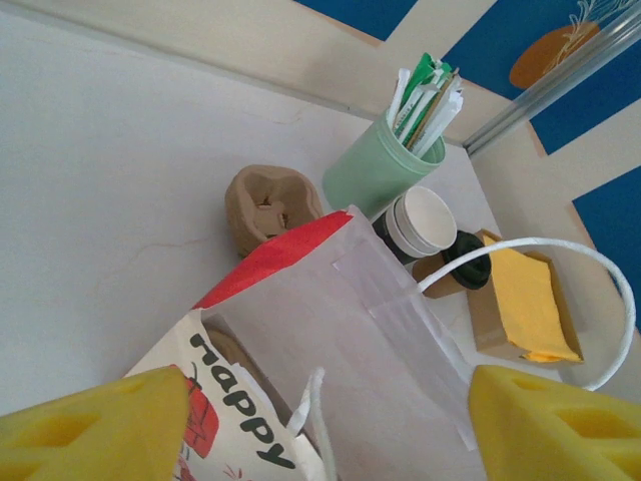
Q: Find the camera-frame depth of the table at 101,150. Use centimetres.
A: 44.2 cm.
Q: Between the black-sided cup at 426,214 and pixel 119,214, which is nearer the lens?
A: Pixel 119,214.
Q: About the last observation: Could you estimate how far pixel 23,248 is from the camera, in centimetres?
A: 35.9 cm.
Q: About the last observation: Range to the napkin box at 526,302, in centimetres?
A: 69.3 cm.
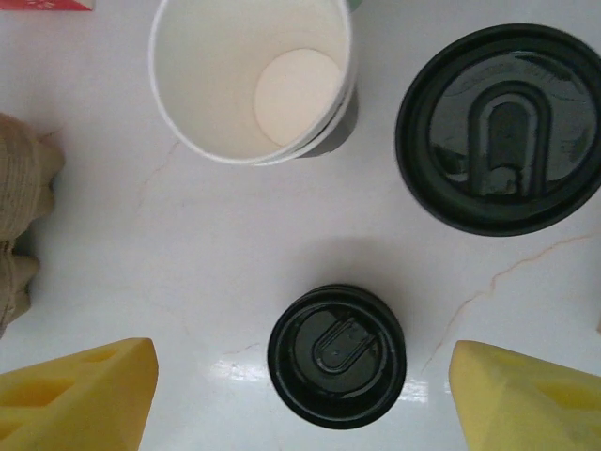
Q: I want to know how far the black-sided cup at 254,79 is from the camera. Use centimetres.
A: 22.7 cm.
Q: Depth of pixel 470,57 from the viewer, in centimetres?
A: 14.9 cm.
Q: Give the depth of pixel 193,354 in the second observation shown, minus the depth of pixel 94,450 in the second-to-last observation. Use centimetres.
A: 26.1 cm.
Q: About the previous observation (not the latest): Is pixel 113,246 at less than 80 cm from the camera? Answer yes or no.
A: Yes.
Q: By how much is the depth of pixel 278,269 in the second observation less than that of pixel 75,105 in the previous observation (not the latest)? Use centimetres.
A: 15.9 cm.
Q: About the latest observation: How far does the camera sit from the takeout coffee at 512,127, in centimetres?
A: 14.5 cm.
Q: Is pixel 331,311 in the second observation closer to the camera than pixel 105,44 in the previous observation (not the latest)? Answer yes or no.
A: Yes.
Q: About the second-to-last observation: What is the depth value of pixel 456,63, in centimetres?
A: 72.9 cm.
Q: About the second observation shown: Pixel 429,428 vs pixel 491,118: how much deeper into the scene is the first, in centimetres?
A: 12.3 cm.
